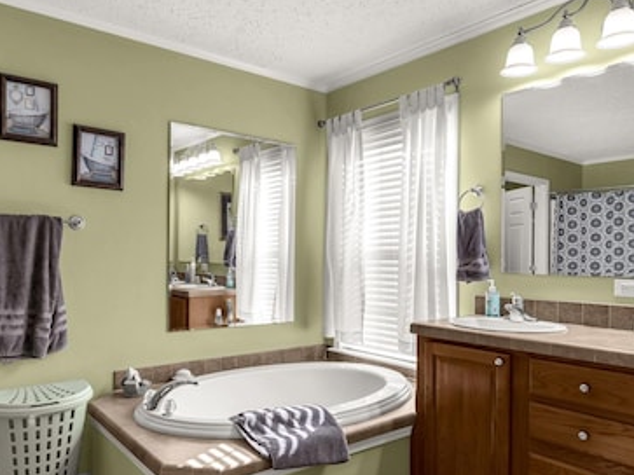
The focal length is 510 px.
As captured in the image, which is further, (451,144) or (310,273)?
(310,273)

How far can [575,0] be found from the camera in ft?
7.83

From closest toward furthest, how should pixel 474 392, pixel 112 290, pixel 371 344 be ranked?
pixel 474 392, pixel 112 290, pixel 371 344

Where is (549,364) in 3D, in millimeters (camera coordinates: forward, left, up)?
(1914, -858, -471)

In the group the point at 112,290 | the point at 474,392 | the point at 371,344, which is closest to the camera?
the point at 474,392

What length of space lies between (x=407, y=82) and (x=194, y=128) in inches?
51.0

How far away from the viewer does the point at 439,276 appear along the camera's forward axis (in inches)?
112

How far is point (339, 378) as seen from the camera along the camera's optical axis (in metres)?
3.06

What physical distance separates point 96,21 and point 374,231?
76.9 inches

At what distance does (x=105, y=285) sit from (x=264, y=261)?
1.04m

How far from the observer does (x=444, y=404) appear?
2.27m

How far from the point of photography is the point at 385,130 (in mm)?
3253

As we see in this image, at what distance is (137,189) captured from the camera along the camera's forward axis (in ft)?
9.20

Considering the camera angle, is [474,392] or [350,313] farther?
[350,313]

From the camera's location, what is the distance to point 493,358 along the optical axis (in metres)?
2.07

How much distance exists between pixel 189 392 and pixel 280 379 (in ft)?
1.92

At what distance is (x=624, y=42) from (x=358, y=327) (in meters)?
2.05

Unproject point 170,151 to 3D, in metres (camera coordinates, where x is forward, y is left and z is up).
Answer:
(2.92, 0.84, 0.49)

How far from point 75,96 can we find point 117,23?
46 cm

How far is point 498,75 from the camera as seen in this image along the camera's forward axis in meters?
2.66

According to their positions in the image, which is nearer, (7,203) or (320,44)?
(7,203)

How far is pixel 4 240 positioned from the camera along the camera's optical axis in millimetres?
2303

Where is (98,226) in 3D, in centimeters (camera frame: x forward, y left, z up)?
(266, 115, 6)
